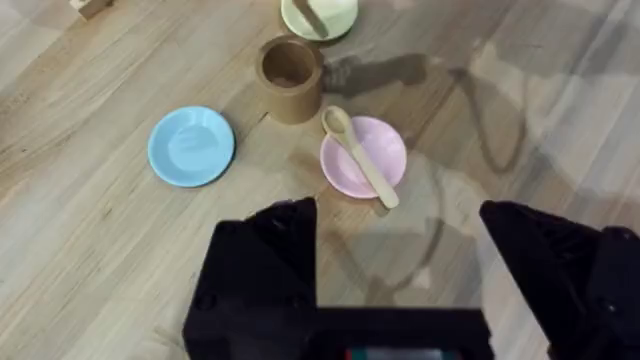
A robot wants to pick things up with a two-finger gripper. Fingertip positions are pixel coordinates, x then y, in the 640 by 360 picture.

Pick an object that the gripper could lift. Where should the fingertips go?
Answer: [[155, 179], [230, 118]]

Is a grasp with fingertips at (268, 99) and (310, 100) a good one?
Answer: No

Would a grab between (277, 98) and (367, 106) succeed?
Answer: No

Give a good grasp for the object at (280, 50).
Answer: [[248, 88], [333, 78]]

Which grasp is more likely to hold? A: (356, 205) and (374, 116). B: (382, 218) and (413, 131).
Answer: A

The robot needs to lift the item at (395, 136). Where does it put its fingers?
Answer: [[360, 205], [363, 115]]

